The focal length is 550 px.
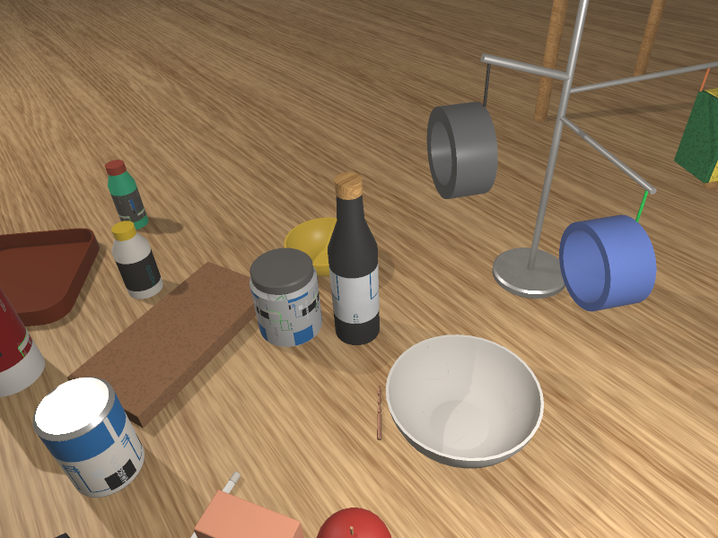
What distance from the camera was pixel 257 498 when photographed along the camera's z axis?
21.97 inches

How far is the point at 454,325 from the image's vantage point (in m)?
0.737

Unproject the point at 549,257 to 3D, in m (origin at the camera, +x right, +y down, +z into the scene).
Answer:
(0.285, -0.017, 0.817)

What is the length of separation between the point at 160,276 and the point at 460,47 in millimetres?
1206

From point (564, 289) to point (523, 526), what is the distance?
0.365m

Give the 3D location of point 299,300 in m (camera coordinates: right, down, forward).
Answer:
(-0.073, 0.039, 0.668)

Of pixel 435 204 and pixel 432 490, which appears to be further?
pixel 435 204

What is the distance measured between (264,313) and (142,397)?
170 millimetres

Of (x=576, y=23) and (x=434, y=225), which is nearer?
(x=576, y=23)

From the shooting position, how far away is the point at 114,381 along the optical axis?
65.6 cm

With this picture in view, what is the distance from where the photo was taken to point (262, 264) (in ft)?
2.245

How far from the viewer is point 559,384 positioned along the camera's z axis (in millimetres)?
654

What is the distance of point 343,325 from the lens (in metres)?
0.699

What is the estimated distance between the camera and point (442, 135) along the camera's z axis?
68.4cm

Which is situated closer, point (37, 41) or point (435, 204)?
point (435, 204)

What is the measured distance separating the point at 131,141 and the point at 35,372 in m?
0.681

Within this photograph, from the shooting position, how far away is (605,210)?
932 millimetres
